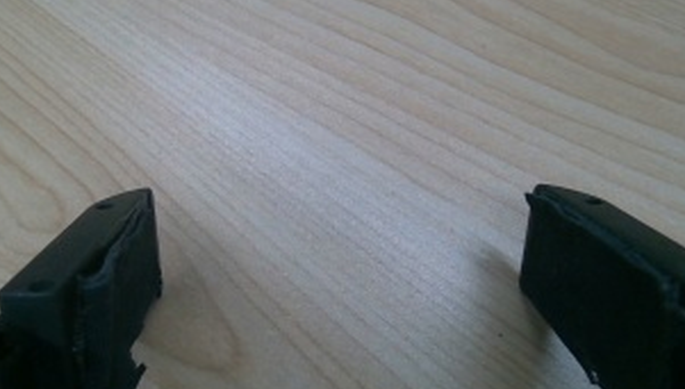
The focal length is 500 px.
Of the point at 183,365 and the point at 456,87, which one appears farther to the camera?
the point at 456,87

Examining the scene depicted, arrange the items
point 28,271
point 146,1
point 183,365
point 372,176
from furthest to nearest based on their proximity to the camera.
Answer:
point 146,1
point 372,176
point 183,365
point 28,271

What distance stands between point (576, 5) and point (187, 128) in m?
0.12

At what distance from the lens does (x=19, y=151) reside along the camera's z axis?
0.371 ft

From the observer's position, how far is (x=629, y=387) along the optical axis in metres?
0.07

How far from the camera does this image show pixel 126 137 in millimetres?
117

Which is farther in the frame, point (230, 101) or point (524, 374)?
point (230, 101)

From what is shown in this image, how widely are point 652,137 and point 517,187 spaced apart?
0.04 m

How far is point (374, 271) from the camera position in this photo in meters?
0.11

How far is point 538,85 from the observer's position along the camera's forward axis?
134mm

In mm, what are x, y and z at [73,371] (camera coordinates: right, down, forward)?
(-34, 22, 60)

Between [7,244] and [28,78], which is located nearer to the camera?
[7,244]

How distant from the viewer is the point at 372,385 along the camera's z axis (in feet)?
0.32

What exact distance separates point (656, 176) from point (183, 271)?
0.11m

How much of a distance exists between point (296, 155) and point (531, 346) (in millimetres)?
65

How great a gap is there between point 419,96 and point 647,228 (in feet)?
0.22

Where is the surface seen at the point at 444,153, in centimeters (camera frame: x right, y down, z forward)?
(2.5, -1.0, 12.3)

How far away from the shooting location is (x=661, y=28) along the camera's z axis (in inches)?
5.81

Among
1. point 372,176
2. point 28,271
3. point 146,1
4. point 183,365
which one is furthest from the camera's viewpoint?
point 146,1

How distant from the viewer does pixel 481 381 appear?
0.325ft

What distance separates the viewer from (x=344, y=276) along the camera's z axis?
0.349ft

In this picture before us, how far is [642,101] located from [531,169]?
0.04m

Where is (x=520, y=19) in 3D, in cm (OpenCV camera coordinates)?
(5.1, -5.1, 14.6)
